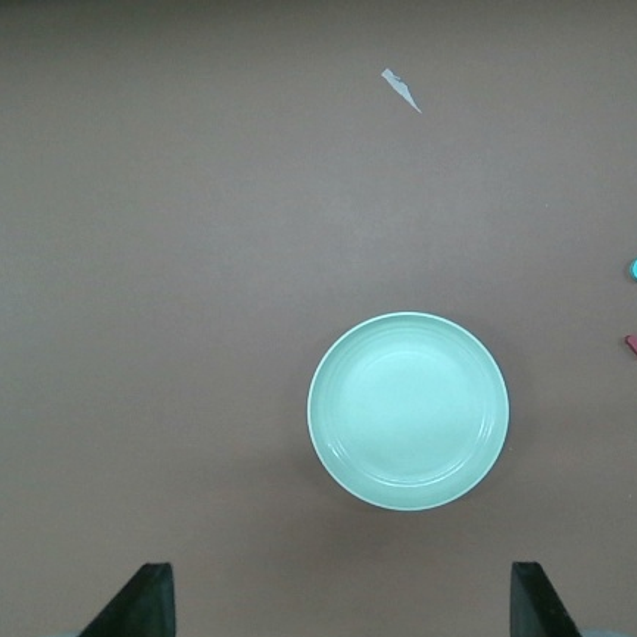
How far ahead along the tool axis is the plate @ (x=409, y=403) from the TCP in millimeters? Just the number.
415
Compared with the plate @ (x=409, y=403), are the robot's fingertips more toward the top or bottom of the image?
bottom
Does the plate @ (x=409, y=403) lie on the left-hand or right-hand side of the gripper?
right
